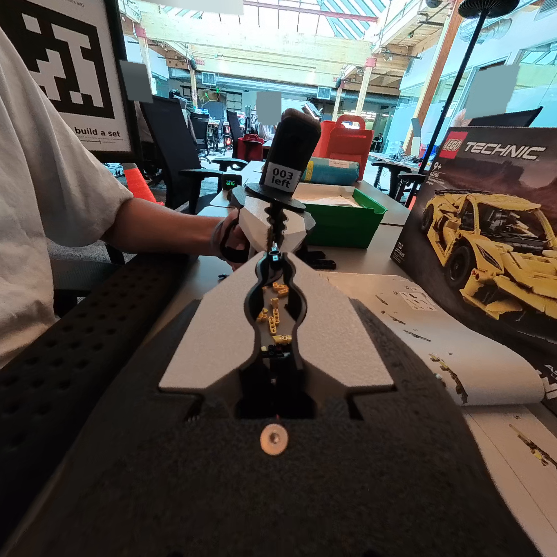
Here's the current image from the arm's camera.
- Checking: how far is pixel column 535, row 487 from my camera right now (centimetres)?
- about 19.2 centimetres
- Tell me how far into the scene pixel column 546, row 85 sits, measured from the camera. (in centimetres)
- about 369.1 centimetres
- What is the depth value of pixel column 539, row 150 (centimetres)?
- about 27.9 centimetres
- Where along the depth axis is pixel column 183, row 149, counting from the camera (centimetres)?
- about 137.8 centimetres
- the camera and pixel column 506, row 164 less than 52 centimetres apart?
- yes
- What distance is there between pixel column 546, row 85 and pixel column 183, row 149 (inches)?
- about 228.2 inches
